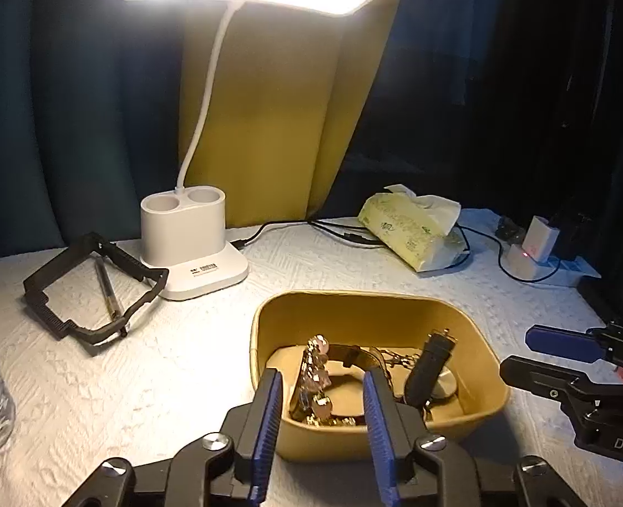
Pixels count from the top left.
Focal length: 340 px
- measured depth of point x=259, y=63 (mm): 316
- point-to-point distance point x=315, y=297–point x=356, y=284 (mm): 123
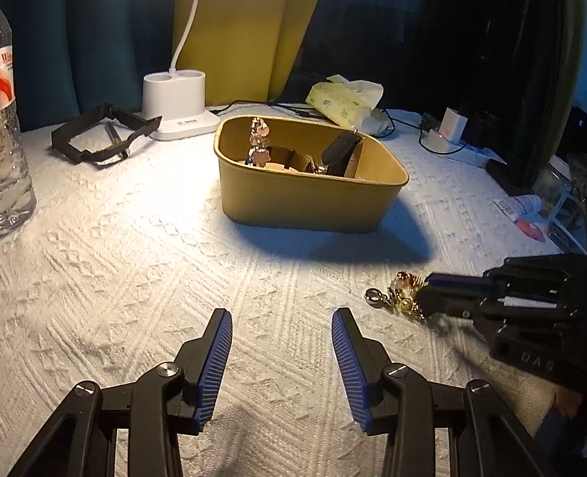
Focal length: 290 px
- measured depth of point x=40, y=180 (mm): 213
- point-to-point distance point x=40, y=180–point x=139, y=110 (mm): 219
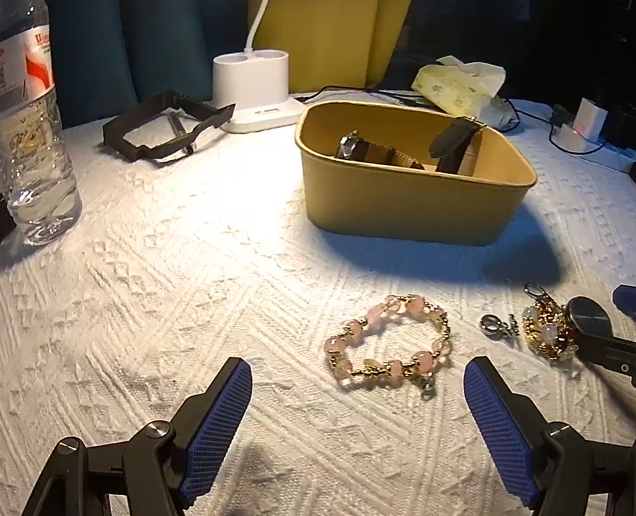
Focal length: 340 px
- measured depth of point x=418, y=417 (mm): 133
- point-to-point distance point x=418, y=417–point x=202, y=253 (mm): 152
